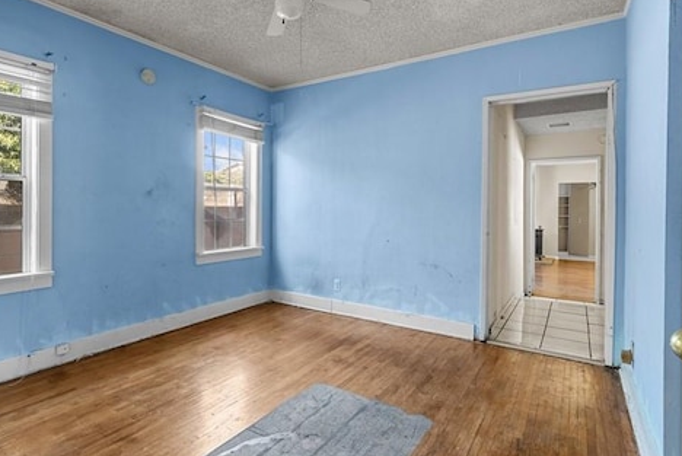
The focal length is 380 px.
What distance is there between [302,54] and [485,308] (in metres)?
2.89

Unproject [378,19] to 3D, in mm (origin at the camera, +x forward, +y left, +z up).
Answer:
(2901, -280, 1621)

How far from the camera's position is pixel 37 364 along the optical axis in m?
2.59

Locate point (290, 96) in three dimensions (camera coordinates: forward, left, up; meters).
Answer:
(4.51, 0.62, 1.59)

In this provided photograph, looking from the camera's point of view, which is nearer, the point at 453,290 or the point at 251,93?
the point at 453,290

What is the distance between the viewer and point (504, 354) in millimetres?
3210

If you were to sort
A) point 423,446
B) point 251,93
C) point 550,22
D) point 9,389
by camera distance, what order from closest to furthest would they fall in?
point 423,446
point 9,389
point 550,22
point 251,93

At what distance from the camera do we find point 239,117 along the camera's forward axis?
13.5 ft

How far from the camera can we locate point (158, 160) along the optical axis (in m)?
3.35

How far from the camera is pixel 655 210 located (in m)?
1.82

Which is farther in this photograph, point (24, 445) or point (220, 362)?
point (220, 362)

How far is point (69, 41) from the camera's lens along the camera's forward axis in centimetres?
266

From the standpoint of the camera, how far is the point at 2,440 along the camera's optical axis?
187cm

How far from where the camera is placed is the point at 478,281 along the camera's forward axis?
350cm

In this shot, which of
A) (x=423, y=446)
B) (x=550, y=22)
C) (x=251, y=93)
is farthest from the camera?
(x=251, y=93)

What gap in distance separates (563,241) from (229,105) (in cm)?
845

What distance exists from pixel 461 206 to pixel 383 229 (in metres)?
0.82

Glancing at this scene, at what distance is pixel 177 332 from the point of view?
3.49 m

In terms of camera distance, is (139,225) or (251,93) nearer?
(139,225)

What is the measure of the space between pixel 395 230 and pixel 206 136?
220cm

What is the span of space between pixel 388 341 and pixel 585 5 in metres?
3.00

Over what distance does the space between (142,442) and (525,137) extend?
6.00 metres

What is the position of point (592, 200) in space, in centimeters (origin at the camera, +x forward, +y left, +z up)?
(894, -564, 65)
